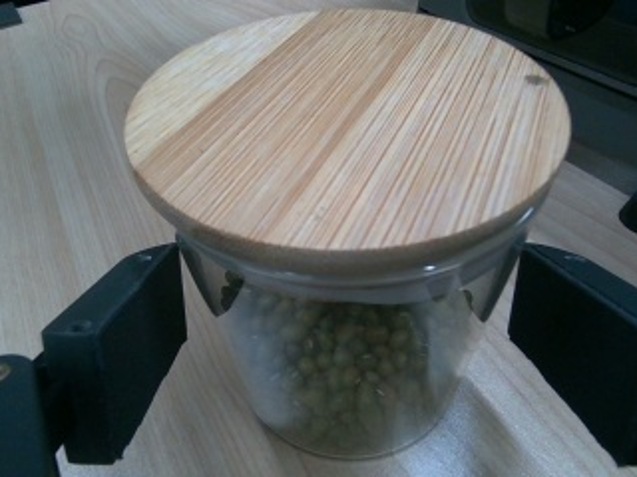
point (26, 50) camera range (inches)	11.7
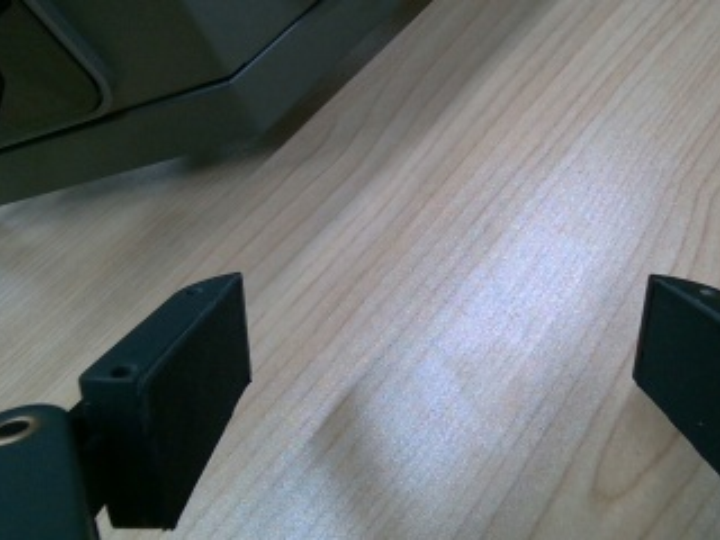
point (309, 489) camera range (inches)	4.6
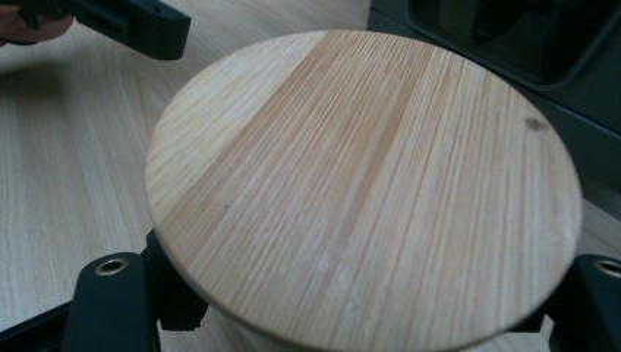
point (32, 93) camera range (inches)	7.9
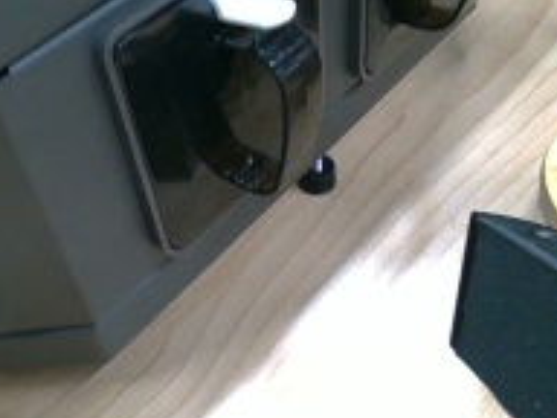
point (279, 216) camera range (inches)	9.9
